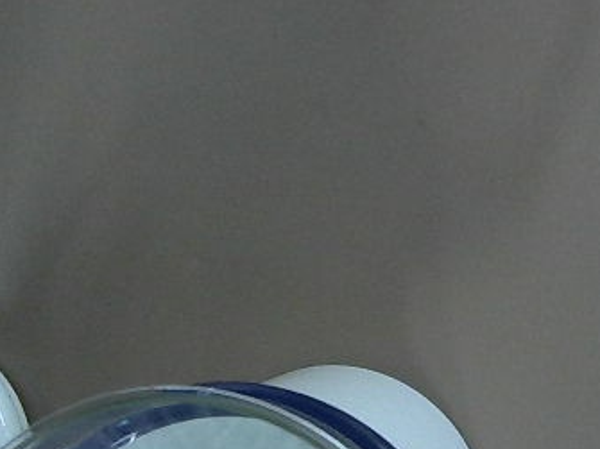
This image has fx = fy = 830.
The distance between the camera and the spot at pixel x=369, y=401 comes out to 25.5cm.
The Euclidean distance from the spot at pixel x=484, y=437 to the spot at pixel x=398, y=67 measures 12.4cm.
The actual distance between the spot at pixel x=548, y=194 and the spot at pixel x=482, y=426 is close to 7.7cm.
Along the camera's viewing axis, the spot at pixel x=326, y=135 is 28.0cm out.
The estimated depth of the spot at pixel x=482, y=426 from the camera is 26.0cm.
